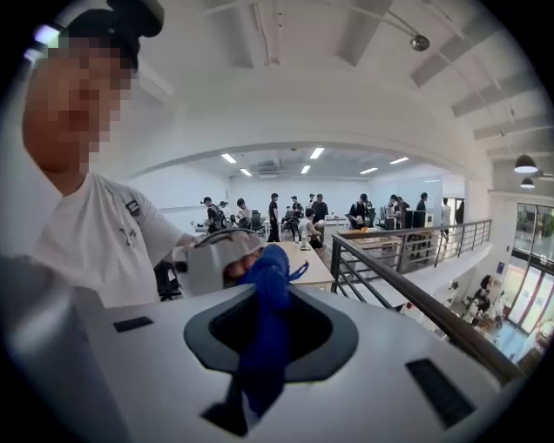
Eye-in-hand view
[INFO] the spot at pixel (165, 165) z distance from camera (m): 1.67
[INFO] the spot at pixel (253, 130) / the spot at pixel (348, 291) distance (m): 2.74
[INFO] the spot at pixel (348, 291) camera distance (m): 1.87
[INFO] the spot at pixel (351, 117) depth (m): 1.33
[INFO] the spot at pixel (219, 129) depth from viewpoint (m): 1.44
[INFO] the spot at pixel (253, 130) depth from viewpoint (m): 1.43
